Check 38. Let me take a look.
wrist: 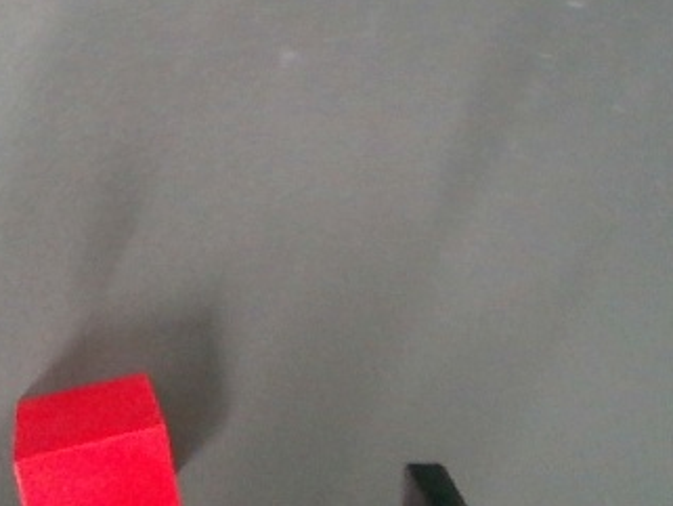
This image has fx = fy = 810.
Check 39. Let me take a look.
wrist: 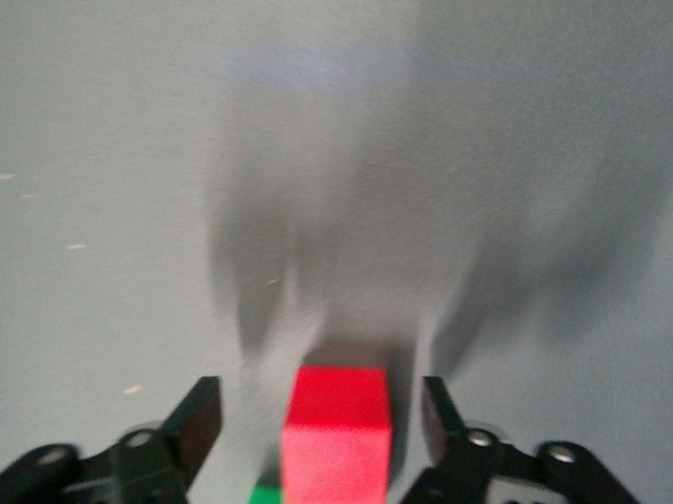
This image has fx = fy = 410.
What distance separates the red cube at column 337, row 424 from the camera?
approximately 13.0 centimeters
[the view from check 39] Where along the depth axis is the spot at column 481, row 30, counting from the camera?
approximately 13.5 centimeters
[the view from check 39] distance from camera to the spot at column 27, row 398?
approximately 19.9 centimeters
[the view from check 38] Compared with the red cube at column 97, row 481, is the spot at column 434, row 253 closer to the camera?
no
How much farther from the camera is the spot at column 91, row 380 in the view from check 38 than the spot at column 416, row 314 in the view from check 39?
3.9 centimeters
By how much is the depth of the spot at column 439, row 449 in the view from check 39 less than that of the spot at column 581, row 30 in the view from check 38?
11.8 centimeters
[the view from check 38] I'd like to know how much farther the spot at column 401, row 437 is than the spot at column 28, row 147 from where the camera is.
approximately 5.4 centimeters
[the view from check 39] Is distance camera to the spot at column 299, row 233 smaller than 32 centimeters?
yes
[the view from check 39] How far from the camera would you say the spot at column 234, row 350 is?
approximately 18.0 centimeters
